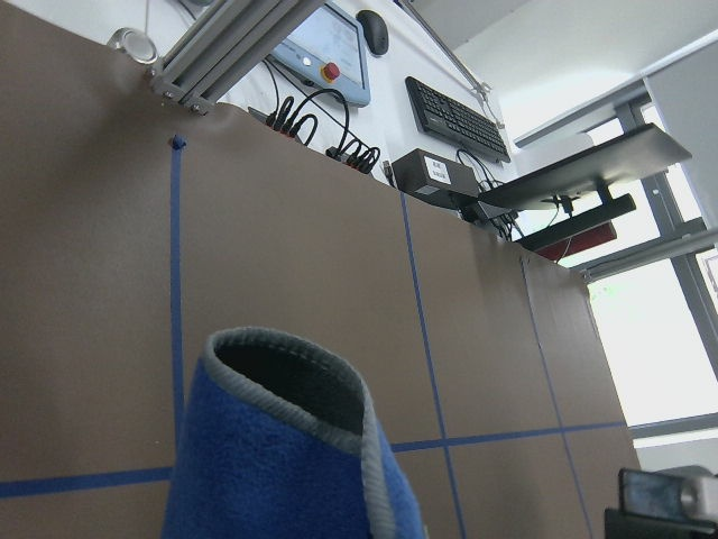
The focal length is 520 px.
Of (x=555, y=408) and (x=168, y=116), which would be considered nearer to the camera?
(x=168, y=116)

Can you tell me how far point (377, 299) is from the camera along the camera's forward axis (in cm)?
71.4

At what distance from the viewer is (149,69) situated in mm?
575

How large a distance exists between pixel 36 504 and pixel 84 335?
0.128 metres

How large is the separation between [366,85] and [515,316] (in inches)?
22.18

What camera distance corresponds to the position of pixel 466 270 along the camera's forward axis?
92.5 cm

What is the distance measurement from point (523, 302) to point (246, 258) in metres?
0.652

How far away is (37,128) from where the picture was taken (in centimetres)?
46.4

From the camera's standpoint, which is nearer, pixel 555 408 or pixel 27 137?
pixel 27 137

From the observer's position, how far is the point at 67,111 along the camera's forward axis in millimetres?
492

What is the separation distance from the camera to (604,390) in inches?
45.34

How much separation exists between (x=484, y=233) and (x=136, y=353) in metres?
0.750

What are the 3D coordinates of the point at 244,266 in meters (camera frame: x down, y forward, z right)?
(-0.006, 0.571, -0.126)

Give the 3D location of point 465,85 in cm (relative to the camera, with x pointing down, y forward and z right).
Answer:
(-57.3, 160.2, 32.4)

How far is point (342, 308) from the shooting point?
0.657m

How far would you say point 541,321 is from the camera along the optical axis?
1.065m

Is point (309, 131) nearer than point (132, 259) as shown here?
No

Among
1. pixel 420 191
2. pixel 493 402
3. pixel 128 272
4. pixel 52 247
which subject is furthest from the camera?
pixel 420 191

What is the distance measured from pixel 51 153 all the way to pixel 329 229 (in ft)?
1.103

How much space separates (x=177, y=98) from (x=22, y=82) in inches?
5.38

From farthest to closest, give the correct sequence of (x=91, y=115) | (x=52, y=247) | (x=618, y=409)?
(x=618, y=409), (x=91, y=115), (x=52, y=247)

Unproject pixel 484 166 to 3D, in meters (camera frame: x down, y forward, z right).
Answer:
(-0.294, 1.451, 0.346)

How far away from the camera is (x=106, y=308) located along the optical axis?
446mm
